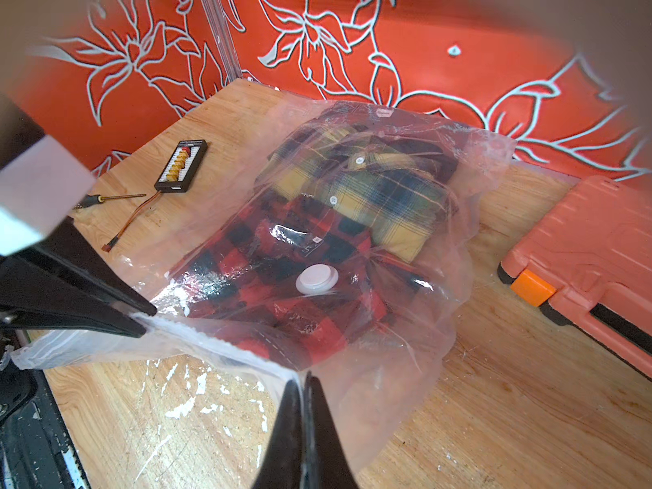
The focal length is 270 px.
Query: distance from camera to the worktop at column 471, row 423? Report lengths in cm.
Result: Around 30.7 cm
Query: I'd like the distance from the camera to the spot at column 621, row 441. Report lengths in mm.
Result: Around 293 mm
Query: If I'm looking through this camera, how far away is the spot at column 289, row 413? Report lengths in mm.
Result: Around 77 mm
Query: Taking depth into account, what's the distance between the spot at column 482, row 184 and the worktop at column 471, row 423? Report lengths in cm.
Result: Around 33.2 cm
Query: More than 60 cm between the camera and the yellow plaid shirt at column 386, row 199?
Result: No
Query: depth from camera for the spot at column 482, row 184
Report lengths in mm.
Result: Around 472 mm
